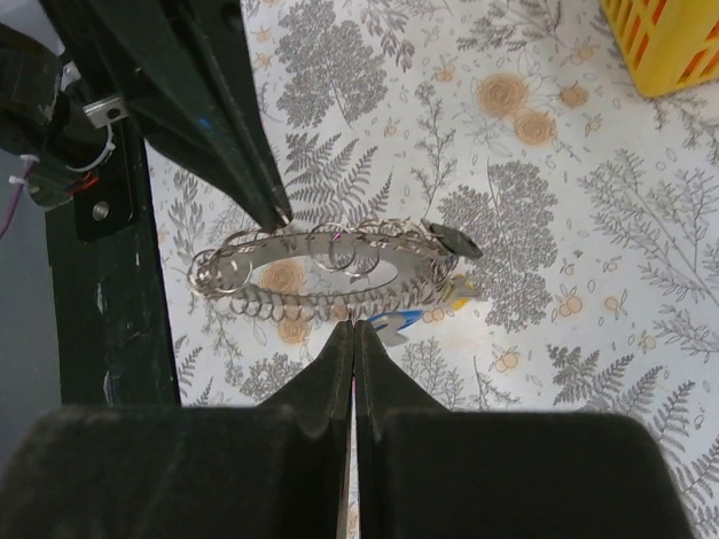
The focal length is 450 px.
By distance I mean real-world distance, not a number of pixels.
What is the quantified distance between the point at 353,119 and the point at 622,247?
0.784ft

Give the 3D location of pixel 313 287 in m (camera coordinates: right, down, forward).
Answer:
(-0.038, 0.015, 0.374)

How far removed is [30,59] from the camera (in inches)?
14.44

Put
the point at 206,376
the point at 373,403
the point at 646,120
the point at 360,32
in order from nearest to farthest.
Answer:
the point at 373,403, the point at 646,120, the point at 206,376, the point at 360,32

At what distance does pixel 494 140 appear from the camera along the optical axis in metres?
0.36

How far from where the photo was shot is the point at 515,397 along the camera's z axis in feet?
1.03

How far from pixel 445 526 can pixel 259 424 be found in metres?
0.01

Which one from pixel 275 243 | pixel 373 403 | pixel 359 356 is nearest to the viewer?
pixel 373 403

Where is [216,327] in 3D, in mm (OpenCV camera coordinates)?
(-125, 50, 390)

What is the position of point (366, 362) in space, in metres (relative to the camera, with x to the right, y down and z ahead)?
(0.002, 0.021, 0.103)

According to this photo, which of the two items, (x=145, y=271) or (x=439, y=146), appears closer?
(x=439, y=146)

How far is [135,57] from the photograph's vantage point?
15.1 centimetres

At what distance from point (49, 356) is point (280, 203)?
38.3 cm

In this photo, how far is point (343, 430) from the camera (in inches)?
2.72

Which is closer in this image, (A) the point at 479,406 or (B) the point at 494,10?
(A) the point at 479,406

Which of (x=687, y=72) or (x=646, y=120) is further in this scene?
(x=646, y=120)

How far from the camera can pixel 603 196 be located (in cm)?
32.8

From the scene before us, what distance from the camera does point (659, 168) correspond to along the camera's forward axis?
322mm

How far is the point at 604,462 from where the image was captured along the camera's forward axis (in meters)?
0.03

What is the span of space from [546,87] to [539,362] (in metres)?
0.22

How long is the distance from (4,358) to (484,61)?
0.54m

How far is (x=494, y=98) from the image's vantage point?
36.9 cm

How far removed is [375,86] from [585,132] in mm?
179
